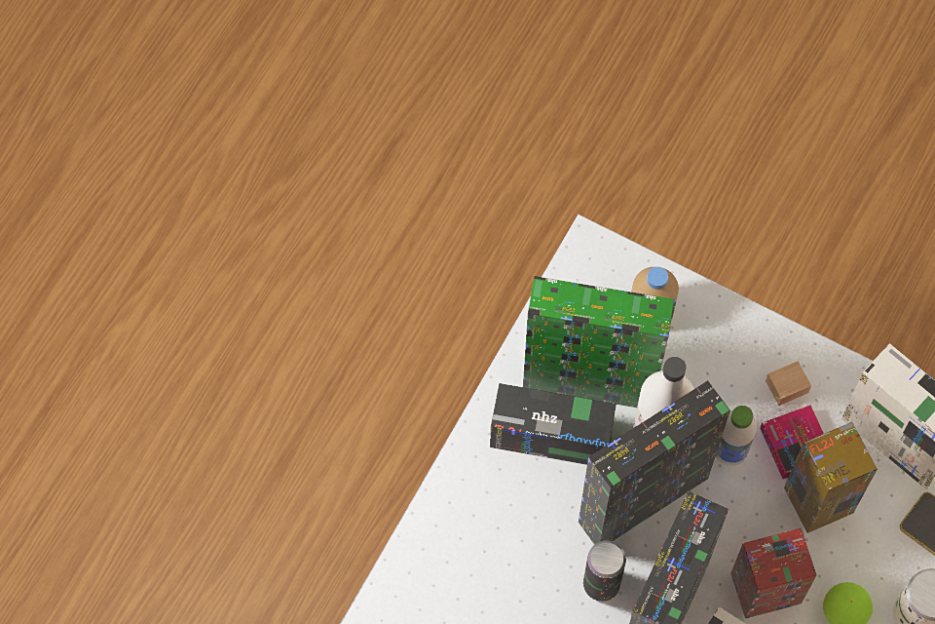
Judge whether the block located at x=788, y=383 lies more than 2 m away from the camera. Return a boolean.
true

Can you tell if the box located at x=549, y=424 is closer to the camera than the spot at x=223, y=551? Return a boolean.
true

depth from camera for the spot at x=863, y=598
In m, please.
3.19 m

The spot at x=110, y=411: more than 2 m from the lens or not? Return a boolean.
true

